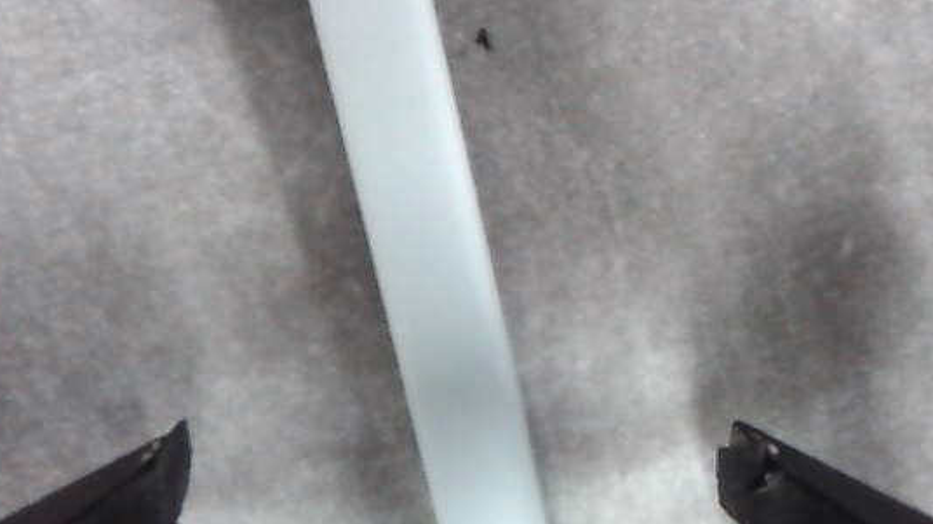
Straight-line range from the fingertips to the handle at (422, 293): 1.1 in.
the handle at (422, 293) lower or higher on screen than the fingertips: Higher.
